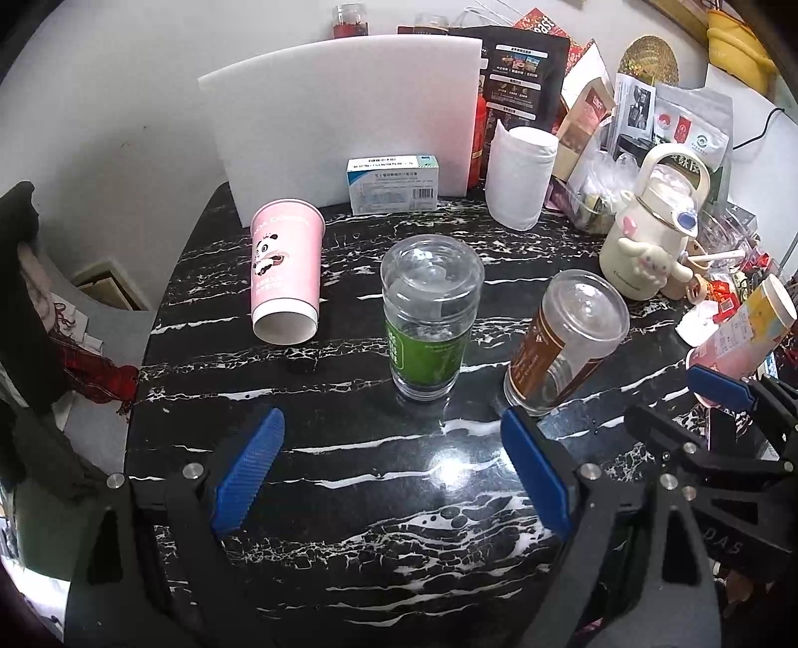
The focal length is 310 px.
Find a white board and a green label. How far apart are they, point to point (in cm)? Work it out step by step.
White board: at (292, 113), depth ≈ 31.6 cm
Green label: at (419, 361), depth ≈ 20.0 cm
Offset across the image ≈ 32.9 cm
Depth offset = 31.6 − 20.0 = 11.6 cm
Straight-line distance = √(offset across the image² + depth offset²) = √(32.9² + 11.6²) = 34.9 cm
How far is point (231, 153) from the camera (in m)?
0.34
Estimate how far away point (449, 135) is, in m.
0.36
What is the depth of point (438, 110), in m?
0.33
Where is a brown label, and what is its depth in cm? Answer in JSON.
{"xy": [541, 347], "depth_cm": 17.8}
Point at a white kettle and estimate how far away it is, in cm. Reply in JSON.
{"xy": [633, 259], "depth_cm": 26.0}
